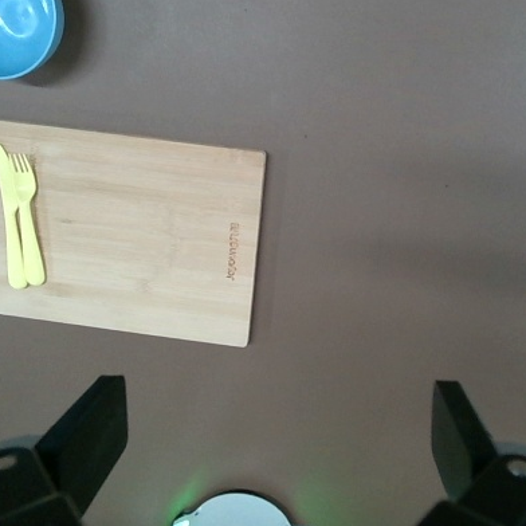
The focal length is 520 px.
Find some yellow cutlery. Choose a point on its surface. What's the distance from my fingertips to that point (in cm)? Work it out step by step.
Where the fingertips would meet: pixel (280, 408), depth ≈ 16.4 cm
Yellow cutlery: pixel (18, 281), depth ≈ 61.4 cm
Forward = object depth − fingertip depth = 61.4 − 16.4 = 45.0 cm
Right of the fingertips ≈ -34.0 cm
Down from the fingertips ≈ 2.0 cm
Total distance = √(forward² + right² + down²) = √(45.0² + (-34.0)² + 2.0²) = 56.4 cm
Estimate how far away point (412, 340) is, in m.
0.631
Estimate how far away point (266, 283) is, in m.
0.622
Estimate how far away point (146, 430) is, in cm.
67.7
